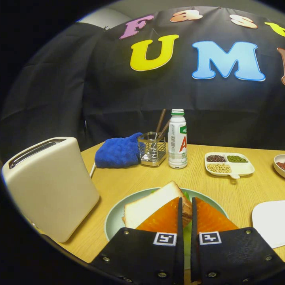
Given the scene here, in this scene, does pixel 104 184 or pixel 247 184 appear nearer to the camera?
pixel 247 184

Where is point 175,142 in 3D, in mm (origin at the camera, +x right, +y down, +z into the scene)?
(95, -1, 371)

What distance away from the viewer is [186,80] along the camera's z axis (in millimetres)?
533

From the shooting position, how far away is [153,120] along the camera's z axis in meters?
0.68

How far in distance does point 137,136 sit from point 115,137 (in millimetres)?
377

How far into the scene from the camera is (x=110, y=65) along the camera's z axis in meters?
0.74

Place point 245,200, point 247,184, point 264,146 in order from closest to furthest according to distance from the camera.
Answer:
point 245,200 < point 247,184 < point 264,146

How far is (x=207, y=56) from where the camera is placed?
0.44m

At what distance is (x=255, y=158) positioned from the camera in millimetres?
357

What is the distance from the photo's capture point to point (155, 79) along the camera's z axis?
612 millimetres

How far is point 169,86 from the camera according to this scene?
58.3cm

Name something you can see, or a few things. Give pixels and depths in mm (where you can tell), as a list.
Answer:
- white square tray [281,222]: 76 mm
- white bread slice [149,204]
- pale green round plate [114,221]: 186 mm
- wooden tabletop [272,190]: 177 mm
- cream boxy toaster [50,186]

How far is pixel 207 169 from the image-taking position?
333mm

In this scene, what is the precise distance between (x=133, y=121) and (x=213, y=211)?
0.70 m

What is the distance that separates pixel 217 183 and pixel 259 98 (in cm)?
48.7

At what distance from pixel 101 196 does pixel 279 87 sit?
2.777 ft

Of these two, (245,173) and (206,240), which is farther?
(245,173)

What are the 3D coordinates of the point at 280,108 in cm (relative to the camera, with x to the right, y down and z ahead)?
(60.5, -20.2, 32.2)
